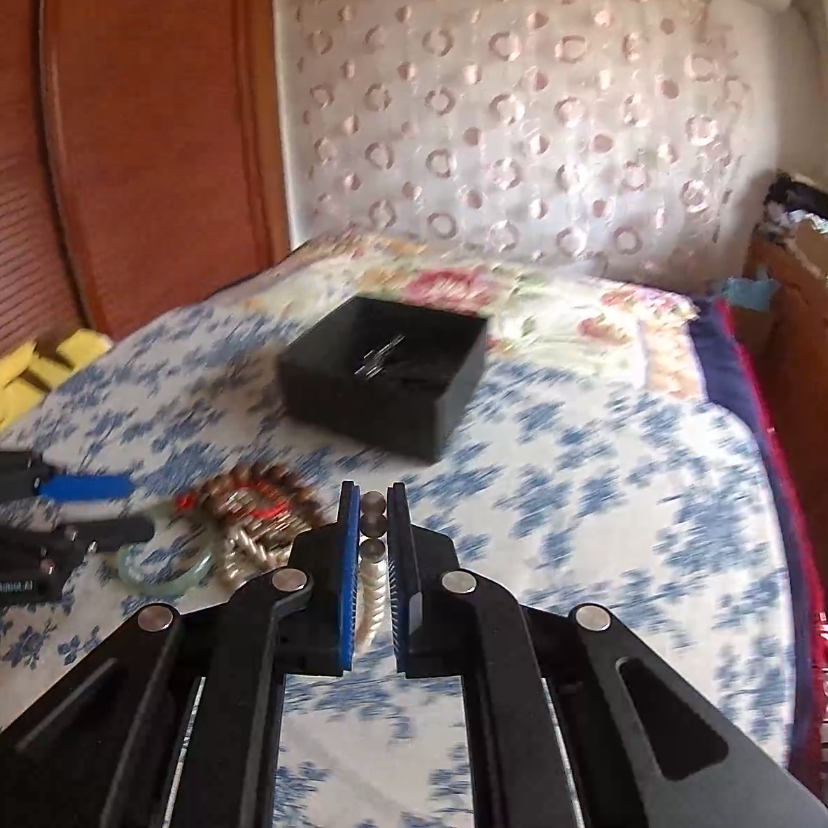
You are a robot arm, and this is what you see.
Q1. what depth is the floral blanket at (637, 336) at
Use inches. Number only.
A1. 38.7

